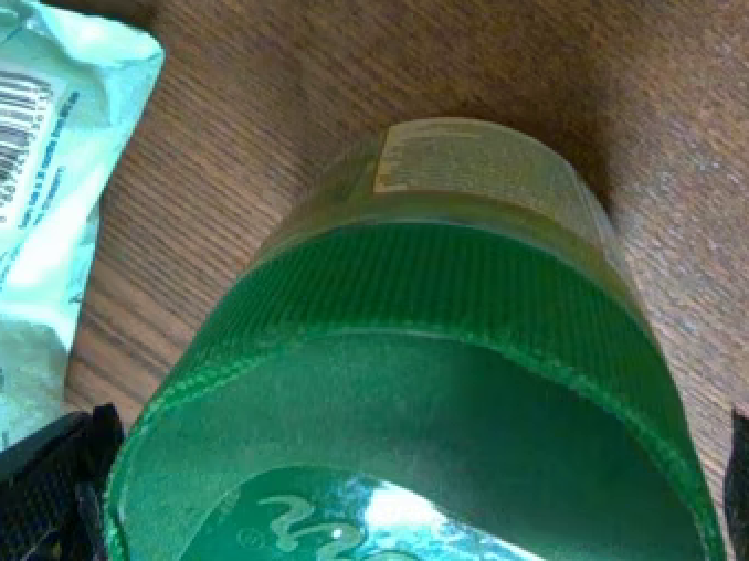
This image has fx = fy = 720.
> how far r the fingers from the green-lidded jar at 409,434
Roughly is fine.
1 in
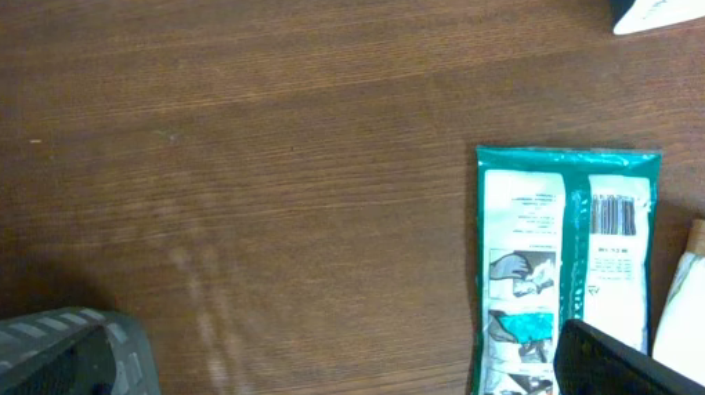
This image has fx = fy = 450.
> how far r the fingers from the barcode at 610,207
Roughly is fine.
13 in
